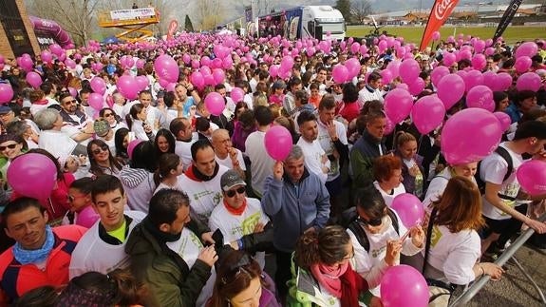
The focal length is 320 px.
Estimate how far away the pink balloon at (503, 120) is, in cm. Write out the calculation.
Edge pixels: (495, 111), (506, 131)
Real size: about 25.6 cm
Size in pixels = sqrt((506 - 495)^2 + (131 - 111)^2) = 23 px
Distance from the camera = focal length * real size / size in pixels = 320 * 25.6 / 23 = 356.2 cm
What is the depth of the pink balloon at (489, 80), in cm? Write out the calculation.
Edge pixels: (492, 71), (492, 90)
Real size: about 32.8 cm
Size in pixels = 90 - 71 = 19 px
Distance from the camera = focal length * real size / size in pixels = 320 * 32.8 / 19 = 552.4 cm
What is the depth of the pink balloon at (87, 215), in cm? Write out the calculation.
Edge pixels: (76, 224), (95, 210)
Real size: about 18.3 cm
Size in pixels = sqrt((95 - 76)^2 + (224 - 210)^2) = 24 px
Distance from the camera = focal length * real size / size in pixels = 320 * 18.3 / 24 = 244.0 cm
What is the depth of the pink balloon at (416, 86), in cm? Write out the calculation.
Edge pixels: (410, 92), (424, 80)
Real size: about 35.6 cm
Size in pixels = sqrt((424 - 410)^2 + (92 - 80)^2) = 18 px
Distance from the camera = focal length * real size / size in pixels = 320 * 35.6 / 18 = 632.9 cm
